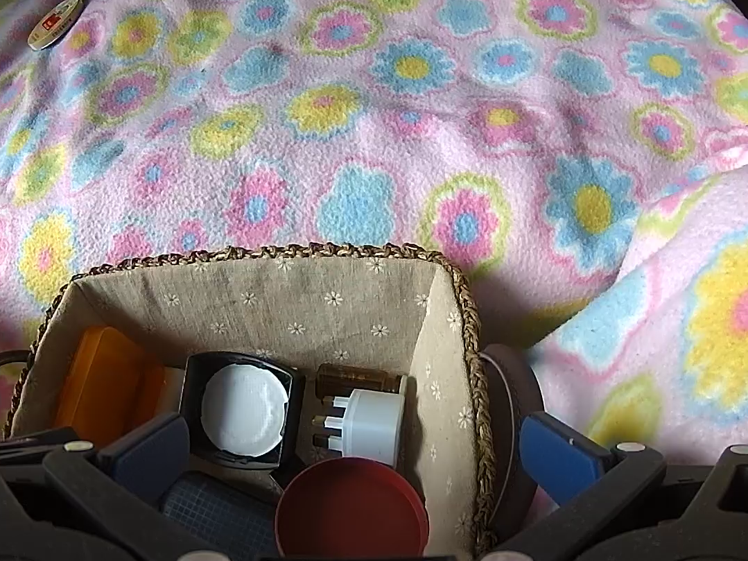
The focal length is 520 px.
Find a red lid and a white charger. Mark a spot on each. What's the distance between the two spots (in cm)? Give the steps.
Red lid: pixel (346, 505), depth: about 24.9 cm
White charger: pixel (369, 427), depth: about 25.3 cm
Offset in the image plane: about 4.3 cm
Depth offset = 25.3 - 24.9 = 0.4 cm
Distance = sqrt(offset in the image plane^2 + depth offset^2) = sqrt(4.3^2 + 0.4^2) = 4.3 cm
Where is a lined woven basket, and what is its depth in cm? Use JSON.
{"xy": [396, 308], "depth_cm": 26.8}
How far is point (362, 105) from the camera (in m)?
0.312
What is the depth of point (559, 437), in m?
0.102
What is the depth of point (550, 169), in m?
0.264
